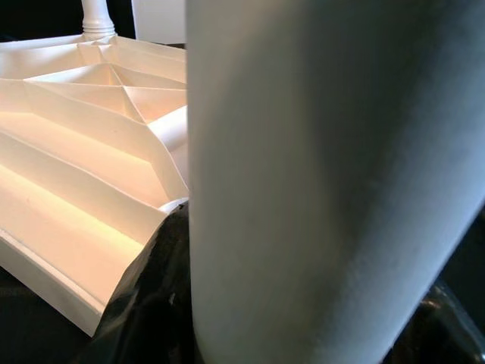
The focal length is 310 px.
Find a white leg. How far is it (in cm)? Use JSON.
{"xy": [98, 26], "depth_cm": 43.9}
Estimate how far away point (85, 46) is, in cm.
39.3
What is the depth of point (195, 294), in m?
0.060
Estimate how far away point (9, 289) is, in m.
0.142
